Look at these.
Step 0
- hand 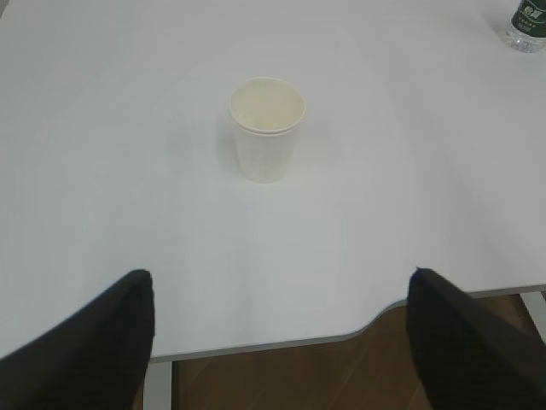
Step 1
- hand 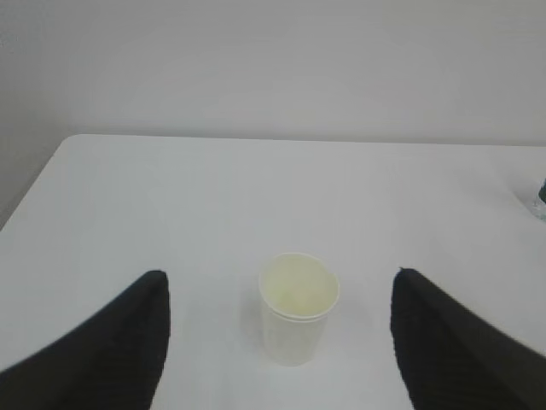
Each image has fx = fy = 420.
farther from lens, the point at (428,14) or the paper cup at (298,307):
The point at (428,14).
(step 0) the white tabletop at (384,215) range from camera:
42.4 centimeters.
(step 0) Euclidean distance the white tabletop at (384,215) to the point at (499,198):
12.7 centimeters.
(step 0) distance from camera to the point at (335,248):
39.8 centimeters.
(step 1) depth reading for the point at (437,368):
8.8 centimeters.
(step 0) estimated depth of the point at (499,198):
44.3 centimeters.
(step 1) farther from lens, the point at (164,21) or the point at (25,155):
The point at (25,155).
